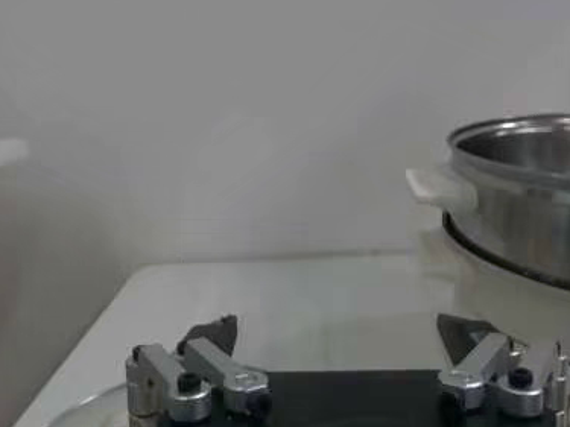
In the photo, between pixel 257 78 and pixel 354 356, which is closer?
pixel 354 356

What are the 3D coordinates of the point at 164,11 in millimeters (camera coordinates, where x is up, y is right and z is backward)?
(262, -155, -651)

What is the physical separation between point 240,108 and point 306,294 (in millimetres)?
266

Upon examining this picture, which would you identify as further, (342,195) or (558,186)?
(342,195)

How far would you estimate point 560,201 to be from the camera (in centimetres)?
29.0

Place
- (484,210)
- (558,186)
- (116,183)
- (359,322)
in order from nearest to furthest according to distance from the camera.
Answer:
(558,186), (484,210), (359,322), (116,183)

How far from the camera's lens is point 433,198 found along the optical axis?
0.36 m

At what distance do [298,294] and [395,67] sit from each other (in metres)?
0.33

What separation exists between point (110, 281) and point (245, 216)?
23.9 cm

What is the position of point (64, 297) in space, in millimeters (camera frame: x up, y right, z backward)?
(-130, -343, -799)

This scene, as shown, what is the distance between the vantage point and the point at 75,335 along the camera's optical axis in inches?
32.25

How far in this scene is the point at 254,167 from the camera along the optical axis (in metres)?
0.72

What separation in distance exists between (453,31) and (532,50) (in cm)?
11.1

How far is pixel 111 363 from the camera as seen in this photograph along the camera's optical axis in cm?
52.5

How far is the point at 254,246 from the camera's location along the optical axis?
29.84 inches

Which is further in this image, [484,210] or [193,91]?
[193,91]

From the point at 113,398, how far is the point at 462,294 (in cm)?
32.6

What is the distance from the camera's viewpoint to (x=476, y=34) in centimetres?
63.9

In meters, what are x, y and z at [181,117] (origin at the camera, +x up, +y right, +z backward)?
(0.132, -0.142, -0.697)

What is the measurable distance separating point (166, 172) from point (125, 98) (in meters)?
0.12

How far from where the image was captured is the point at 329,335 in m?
0.55

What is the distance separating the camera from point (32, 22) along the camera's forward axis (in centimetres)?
66.4

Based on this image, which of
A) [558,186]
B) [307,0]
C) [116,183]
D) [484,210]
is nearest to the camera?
[558,186]
